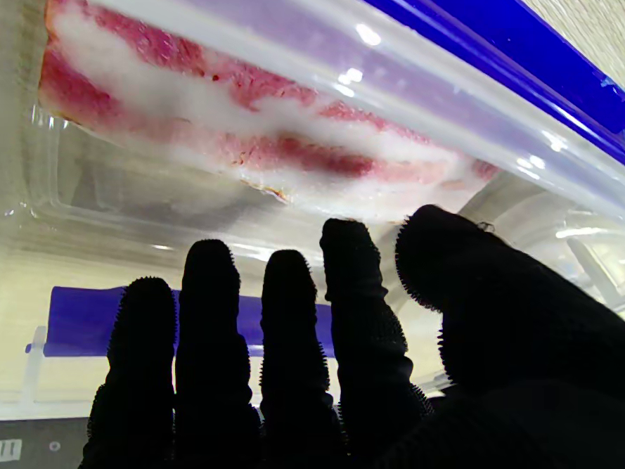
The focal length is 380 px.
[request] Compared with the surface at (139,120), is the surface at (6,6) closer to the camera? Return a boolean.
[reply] True
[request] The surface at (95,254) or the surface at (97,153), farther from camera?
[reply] The surface at (95,254).
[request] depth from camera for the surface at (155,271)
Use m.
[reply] 0.185 m.
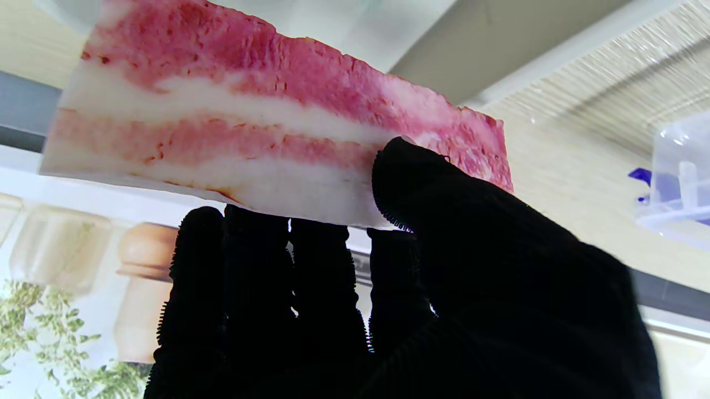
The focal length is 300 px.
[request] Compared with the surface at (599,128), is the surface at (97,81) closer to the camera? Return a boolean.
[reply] True
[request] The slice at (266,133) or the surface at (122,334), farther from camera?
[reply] The surface at (122,334).
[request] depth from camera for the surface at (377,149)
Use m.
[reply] 0.106 m.
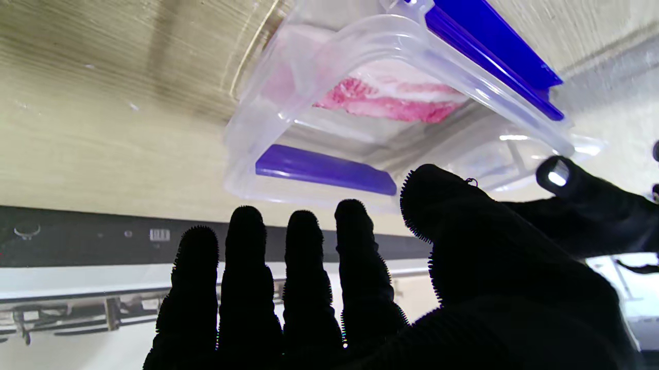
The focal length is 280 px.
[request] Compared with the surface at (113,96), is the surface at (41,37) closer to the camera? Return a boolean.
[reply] True
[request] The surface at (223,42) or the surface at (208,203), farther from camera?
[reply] The surface at (208,203).
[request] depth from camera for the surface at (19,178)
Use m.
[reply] 0.260 m.
